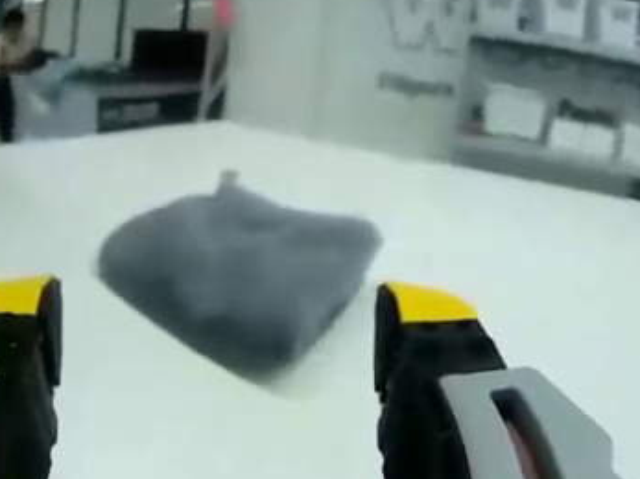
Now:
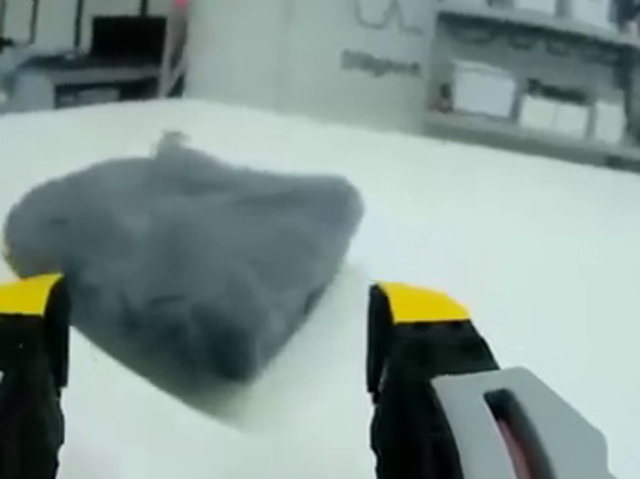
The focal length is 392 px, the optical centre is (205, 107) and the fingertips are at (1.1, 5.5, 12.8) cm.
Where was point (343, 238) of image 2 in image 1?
[363, 268]
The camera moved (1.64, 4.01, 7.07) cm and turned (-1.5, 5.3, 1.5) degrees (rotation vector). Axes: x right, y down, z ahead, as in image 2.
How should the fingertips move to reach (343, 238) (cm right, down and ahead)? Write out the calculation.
In image 1: (363, 268)
Lens distortion: too large to triangulate
Depth ≈ 20.4 cm
Right of the camera ≈ 7.8 cm
Down from the camera ≈ 7.5 cm
Offset = (right, down, depth) - fingertips = (7.8, 7.5, 20.4) - (1.1, 5.5, 12.8) = (6.7, 2.0, 7.6) cm
Is that point where the fingertips would close? no
